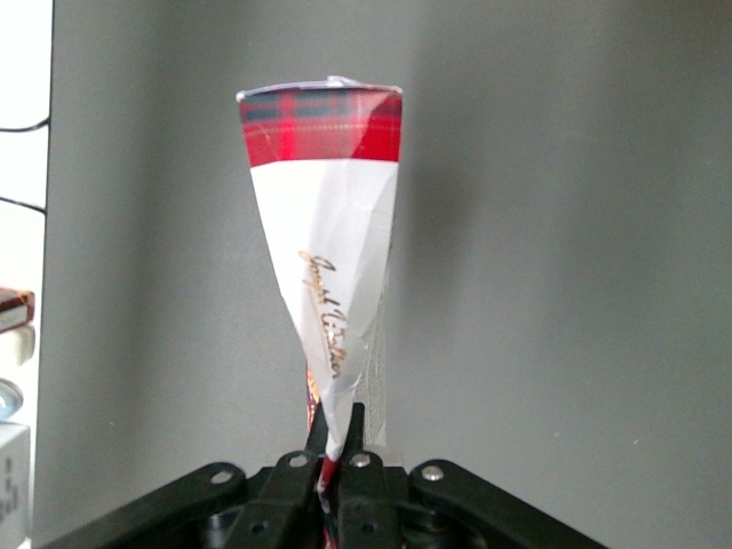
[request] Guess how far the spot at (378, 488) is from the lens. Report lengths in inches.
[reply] 4.0 inches.
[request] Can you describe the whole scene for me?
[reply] A white, tapering wrapper with a red plaid top and gold script stands upright between the black jaws of my gripper. Behind it is a smooth grey surface with soft shadows. Along the left edge there is a bright area with some dark cables and a few partly visible items, including a white box.
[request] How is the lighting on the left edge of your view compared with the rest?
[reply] Much brighter, almost washed out.
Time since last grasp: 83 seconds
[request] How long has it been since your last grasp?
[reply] It has been 83 seconds since my last grasp.
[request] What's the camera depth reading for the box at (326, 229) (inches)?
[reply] 5.0 inches.
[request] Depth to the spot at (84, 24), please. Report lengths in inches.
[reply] 18.9 inches.
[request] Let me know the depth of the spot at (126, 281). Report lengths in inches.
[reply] 21.1 inches.
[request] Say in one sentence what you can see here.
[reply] My black gripper is holding a white wrapper with a red plaid band and gold script lettering in front of a plain grey surface.
